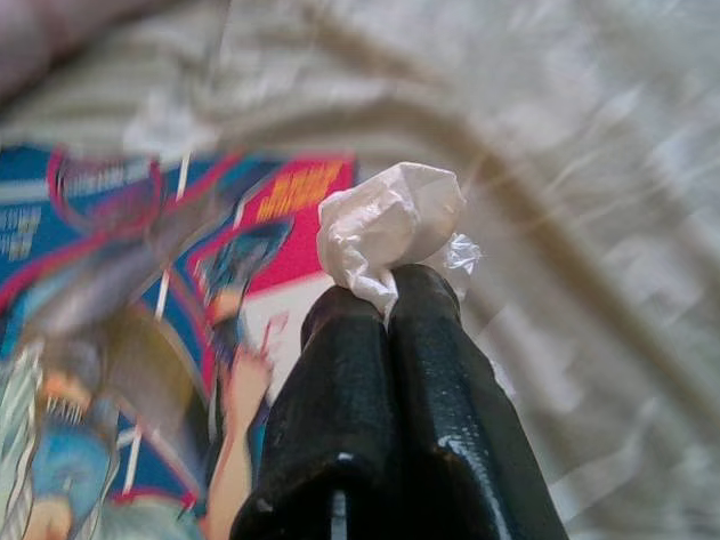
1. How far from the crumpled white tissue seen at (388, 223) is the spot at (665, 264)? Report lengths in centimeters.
That's roughly 15.2 cm.
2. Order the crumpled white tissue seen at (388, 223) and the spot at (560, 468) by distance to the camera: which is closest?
The nearer one is the crumpled white tissue seen at (388, 223).
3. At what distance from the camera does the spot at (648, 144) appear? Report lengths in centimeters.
Its depth is about 21.0 cm.
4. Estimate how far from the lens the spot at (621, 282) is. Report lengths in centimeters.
It's roughly 18.1 cm from the lens.
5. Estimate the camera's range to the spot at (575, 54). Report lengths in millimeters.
Close to 236 mm.
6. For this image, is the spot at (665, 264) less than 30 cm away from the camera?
Yes
